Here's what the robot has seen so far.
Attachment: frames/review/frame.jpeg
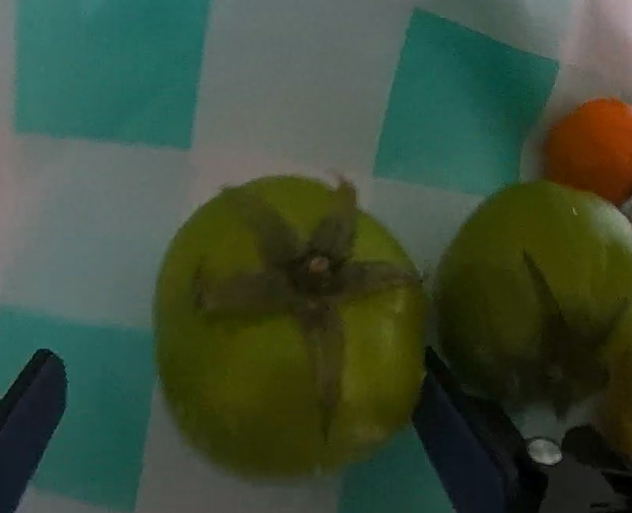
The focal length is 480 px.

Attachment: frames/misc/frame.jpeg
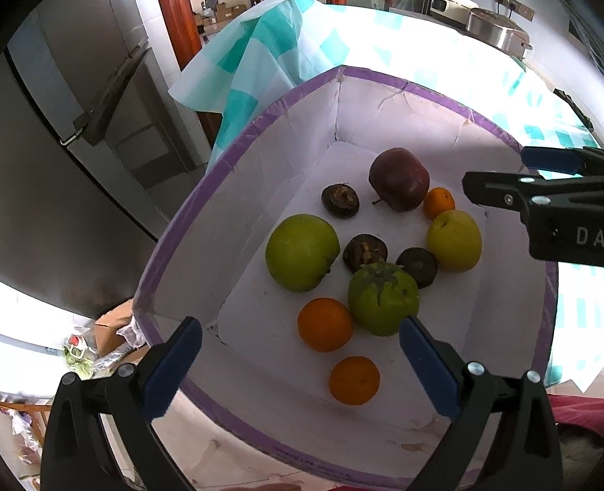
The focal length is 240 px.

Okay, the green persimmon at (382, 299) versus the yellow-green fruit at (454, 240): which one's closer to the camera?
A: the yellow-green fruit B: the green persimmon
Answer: B
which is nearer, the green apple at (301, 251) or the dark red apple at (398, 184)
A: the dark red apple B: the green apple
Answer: B
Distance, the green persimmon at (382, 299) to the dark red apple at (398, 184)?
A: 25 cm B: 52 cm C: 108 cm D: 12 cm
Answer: D
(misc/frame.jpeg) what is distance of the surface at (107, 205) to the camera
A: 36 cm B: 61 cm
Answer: A
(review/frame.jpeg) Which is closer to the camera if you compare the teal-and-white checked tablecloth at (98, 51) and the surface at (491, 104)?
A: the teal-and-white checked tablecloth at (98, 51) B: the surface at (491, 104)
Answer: A
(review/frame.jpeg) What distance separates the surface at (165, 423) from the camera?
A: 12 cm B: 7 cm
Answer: A
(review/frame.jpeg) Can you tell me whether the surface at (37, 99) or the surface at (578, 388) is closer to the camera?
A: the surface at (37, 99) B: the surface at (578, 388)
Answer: B
